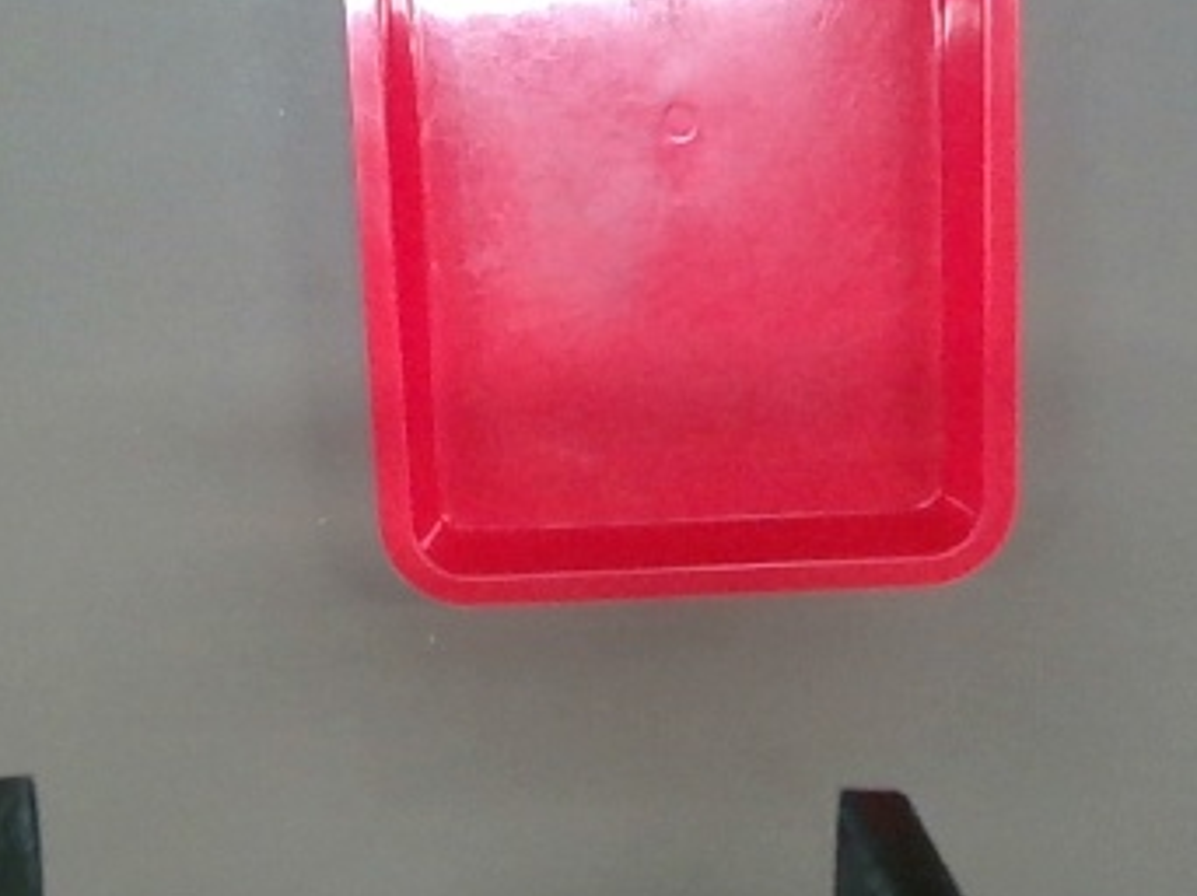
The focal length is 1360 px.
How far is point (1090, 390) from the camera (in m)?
0.578
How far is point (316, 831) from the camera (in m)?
0.612
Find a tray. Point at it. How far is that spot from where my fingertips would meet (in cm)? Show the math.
Where the fingertips would meet: pixel (451, 817), depth: about 16.4 cm
Tray: pixel (684, 12), depth: about 55.5 cm
Ahead = object depth - fingertip depth = 55.5 - 16.4 = 39.1 cm
Right of the fingertips: about 6.9 cm
Down from the fingertips: about -18.7 cm
Straight-line distance = sqrt(ahead^2 + right^2 + down^2) = sqrt(39.1^2 + 6.9^2 + (-18.7)^2) = 43.9 cm
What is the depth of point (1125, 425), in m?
0.580
